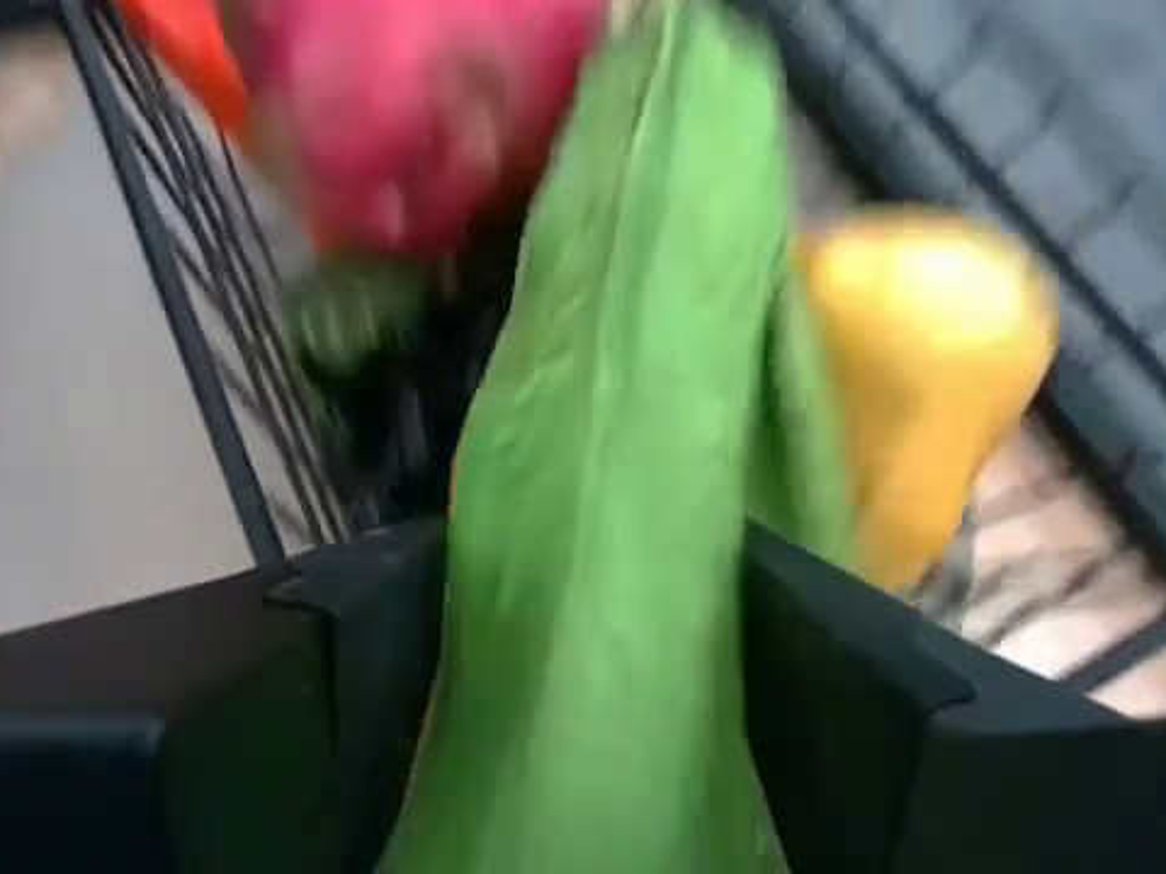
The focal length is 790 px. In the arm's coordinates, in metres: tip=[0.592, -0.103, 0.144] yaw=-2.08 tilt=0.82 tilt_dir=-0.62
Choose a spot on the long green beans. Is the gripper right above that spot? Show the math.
Long green beans: pixel (620, 486)
Going straight down, the gripper lands at: (572, 571)
Offset right in the image ≈ 0.005 m
Offset up in the image ≈ 0.010 m
Image right, in the arm's axes = (cos(yaw), sin(yaw)) = (cos(-2.08), sin(-2.08)) = (-0.487, -0.873)
Image up, in the arm's axes = (-sin(yaw), cos(yaw)) = (0.873, -0.487)
Move = offset right × image right + offset up × image up = 0.005 × (-0.487, -0.873) + 0.010 × (0.873, -0.487) = (0.006, -0.009) m
Goal = tip + move = (0.592, -0.103) + (0.006, -0.009) = (0.598, -0.112) m
Length of the move = √(0.006² + (-0.009)²) = 0.011 m
Lined up (within 0.02 m)? 0.011 < 0.02, so yes
